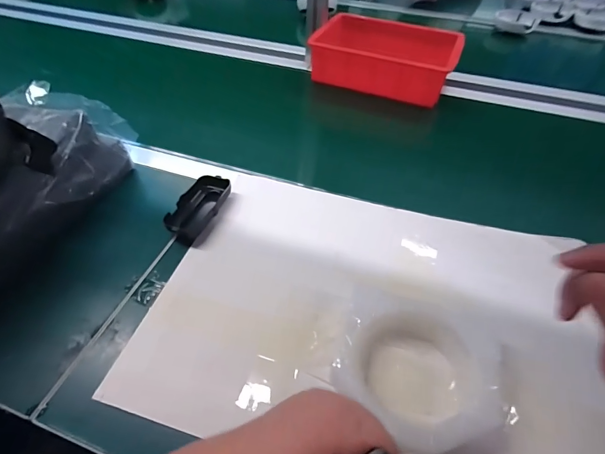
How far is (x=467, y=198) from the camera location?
83.2 centimetres

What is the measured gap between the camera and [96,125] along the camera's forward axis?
0.487 metres

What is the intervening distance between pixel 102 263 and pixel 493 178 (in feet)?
2.641

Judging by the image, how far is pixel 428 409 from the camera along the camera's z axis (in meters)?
0.322

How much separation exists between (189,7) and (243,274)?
4.038ft

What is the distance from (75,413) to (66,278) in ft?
0.731

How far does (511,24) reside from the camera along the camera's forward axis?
3.223ft

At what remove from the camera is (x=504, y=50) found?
107.2cm

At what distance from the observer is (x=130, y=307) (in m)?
0.385

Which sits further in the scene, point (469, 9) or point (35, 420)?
point (469, 9)

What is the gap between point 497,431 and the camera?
0.298m

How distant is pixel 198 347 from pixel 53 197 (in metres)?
0.257

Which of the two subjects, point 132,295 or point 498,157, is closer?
point 132,295

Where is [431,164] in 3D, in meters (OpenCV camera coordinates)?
(0.314, -0.153, 0.850)

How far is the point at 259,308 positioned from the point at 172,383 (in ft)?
0.376

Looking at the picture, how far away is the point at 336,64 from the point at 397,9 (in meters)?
0.725

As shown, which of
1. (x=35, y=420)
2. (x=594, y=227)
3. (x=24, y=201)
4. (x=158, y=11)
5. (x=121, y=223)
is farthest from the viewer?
(x=158, y=11)

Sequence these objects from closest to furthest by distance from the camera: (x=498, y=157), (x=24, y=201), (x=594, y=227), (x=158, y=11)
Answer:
(x=24, y=201) < (x=594, y=227) < (x=498, y=157) < (x=158, y=11)

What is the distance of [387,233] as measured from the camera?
0.471m

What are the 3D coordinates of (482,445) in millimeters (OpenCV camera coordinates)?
(156, 189, 296)

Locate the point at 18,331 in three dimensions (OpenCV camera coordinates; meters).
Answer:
(-0.355, 0.131, 0.420)

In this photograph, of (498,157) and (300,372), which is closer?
(300,372)

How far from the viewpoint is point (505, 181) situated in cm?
77.9
